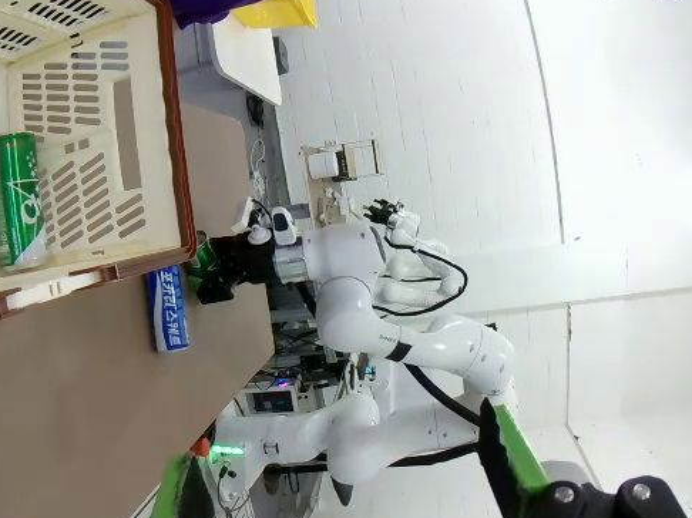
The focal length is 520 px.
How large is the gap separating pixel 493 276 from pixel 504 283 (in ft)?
0.399

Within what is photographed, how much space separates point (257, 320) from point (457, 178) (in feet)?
11.382

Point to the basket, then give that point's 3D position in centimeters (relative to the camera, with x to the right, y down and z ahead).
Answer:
(126, 118), at (-20.3, -13.4, 44.1)

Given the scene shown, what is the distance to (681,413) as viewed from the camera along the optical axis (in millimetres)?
4130

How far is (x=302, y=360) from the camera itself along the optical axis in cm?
301.7

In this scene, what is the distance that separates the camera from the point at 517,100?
4124 mm

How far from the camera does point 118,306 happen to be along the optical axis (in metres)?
0.646

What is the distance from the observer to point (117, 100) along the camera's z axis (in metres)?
0.441

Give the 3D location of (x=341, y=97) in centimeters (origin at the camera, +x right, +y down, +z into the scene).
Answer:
(-3.1, -142.4, 441.0)

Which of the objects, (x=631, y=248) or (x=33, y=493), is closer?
(x=33, y=493)

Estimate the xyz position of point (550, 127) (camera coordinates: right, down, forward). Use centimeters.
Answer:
(175.0, -113.9, 410.9)

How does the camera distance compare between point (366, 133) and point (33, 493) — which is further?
point (366, 133)

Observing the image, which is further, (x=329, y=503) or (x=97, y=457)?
(x=329, y=503)

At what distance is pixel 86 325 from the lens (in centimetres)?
57.2

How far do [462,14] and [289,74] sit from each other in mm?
1617

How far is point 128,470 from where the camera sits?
607 mm

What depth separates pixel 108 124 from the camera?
0.445 metres

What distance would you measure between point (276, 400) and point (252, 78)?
7.214ft
